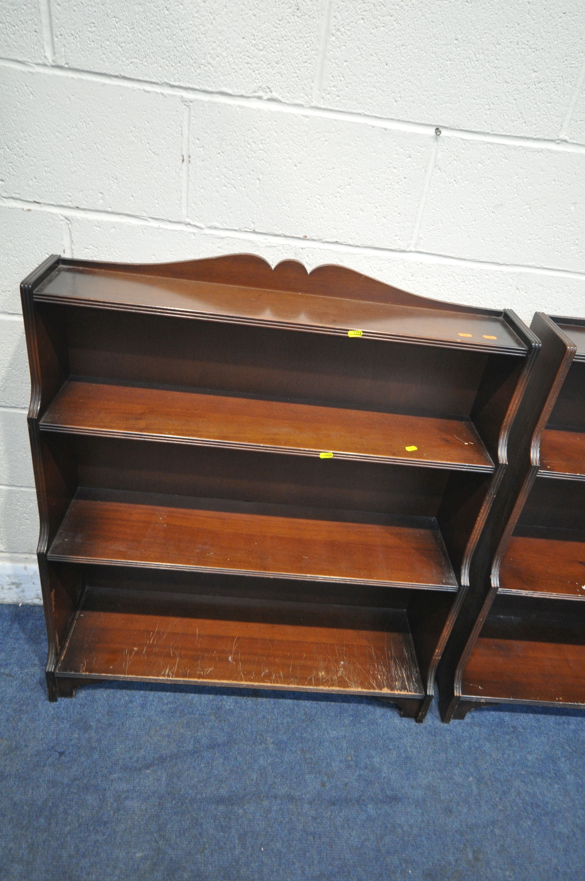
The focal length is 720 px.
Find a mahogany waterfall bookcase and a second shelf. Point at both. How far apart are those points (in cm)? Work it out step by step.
Mahogany waterfall bookcase: pixel (264, 473), depth ≈ 141.9 cm
Second shelf: pixel (263, 426), depth ≈ 124.2 cm
Difference across the image ≈ 9.0 cm
Depth difference = 141.9 - 124.2 = 17.7 cm
Total distance = sqrt(difference across the image^2 + depth difference^2) = sqrt(9.0^2 + 17.7^2) = 19.9 cm
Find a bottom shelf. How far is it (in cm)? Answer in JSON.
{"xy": [241, 643], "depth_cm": 149.3}
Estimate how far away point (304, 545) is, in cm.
139.1
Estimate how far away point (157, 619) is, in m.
1.521
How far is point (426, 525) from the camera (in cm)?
145.4
